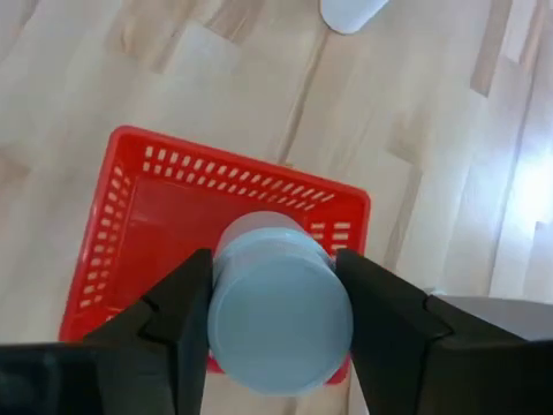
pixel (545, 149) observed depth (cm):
37.0
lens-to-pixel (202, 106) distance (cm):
25.7
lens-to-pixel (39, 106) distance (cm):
22.0
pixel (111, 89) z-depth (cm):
23.6
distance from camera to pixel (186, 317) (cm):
6.8
